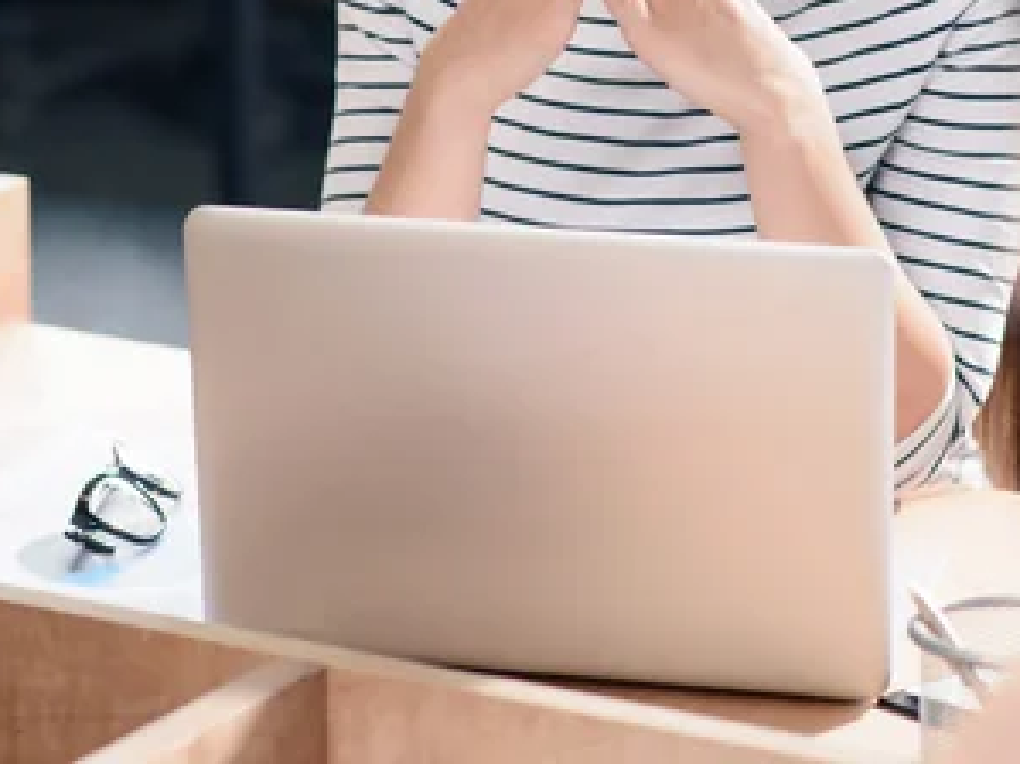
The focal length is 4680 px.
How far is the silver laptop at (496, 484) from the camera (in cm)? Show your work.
Opposite edges: (192, 421), (892, 471)
Real size ≈ 34.5 cm
Size in the image = √((892 − 192)² + (471 − 421)²) = 702 px
Depth = focal length × real size / size in the image = 4680 × 34.5 / 702 = 230.0 cm
